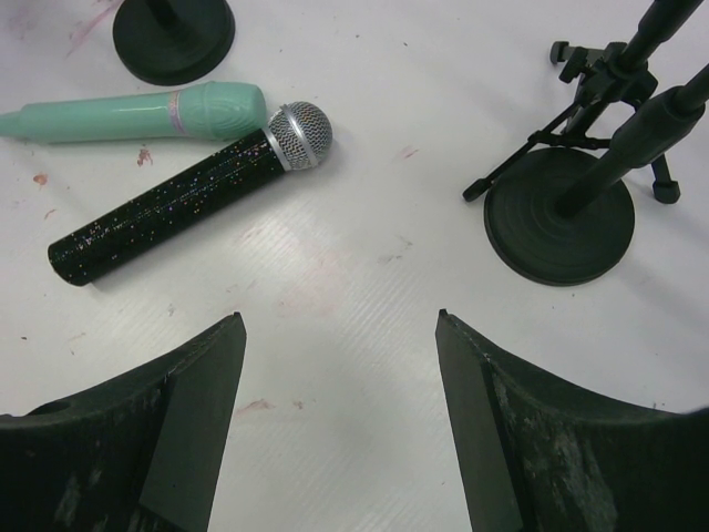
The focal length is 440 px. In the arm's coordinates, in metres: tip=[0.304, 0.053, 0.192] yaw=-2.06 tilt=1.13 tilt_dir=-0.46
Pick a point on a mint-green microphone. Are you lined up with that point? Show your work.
Mint-green microphone: pixel (215, 110)
Going straight down, the gripper lands at: (361, 357)
Gap right in the image ≈ -0.108 m
Gap up in the image ≈ 0.184 m
Image right, in the arm's axes = (cos(yaw), sin(yaw)) = (cos(-2.06), sin(-2.06)) = (-0.470, -0.883)
Image up, in the arm's axes = (-sin(yaw), cos(yaw)) = (0.883, -0.470)
Move = gap right × image right + gap up × image up = -0.108 × (-0.470, -0.883) + 0.184 × (0.883, -0.470) = (0.213, 0.009) m
Target = tip + move = (0.304, 0.053) + (0.213, 0.009) = (0.517, 0.062) m
Distance to move = √(0.213² + 0.009²) = 0.213 m
Lined up (within 0.02 m)? 0.213 ≥ 0.02, so no
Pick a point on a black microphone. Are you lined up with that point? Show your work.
Black microphone: pixel (296, 139)
Going straight down, the gripper lands at: (361, 357)
Gap right in the image ≈ -0.044 m
Gap up in the image ≈ 0.155 m
Image right, in the arm's axes = (cos(yaw), sin(yaw)) = (cos(-2.06), sin(-2.06)) = (-0.470, -0.883)
Image up, in the arm's axes = (-sin(yaw), cos(yaw)) = (0.883, -0.470)
Move = gap right × image right + gap up × image up = -0.044 × (-0.470, -0.883) + 0.155 × (0.883, -0.470) = (0.158, -0.034) m
Target = tip + move = (0.304, 0.053) + (0.158, -0.034) = (0.462, 0.019) m
Distance to move = √(0.158² + (-0.034)²) = 0.162 m
Lined up (within 0.02 m)? 0.162 ≥ 0.02, so no
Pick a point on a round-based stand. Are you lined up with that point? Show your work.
Round-based stand: pixel (555, 249)
Going straight down, the gripper lands at: (361, 357)
Gap right in the image ≈ 0.145 m
Gap up in the image ≈ 0.075 m
Image right, in the arm's axes = (cos(yaw), sin(yaw)) = (cos(-2.06), sin(-2.06)) = (-0.470, -0.883)
Image up, in the arm's axes = (-sin(yaw), cos(yaw)) = (0.883, -0.470)
Move = gap right × image right + gap up × image up = 0.145 × (-0.470, -0.883) + 0.075 × (0.883, -0.470) = (-0.002, -0.163) m
Target = tip + move = (0.304, 0.053) + (-0.002, -0.163) = (0.302, -0.110) m
Distance to move = √((-0.002)² + (-0.163)²) = 0.163 m
Lined up (within 0.02 m)? 0.163 ≥ 0.02, so no
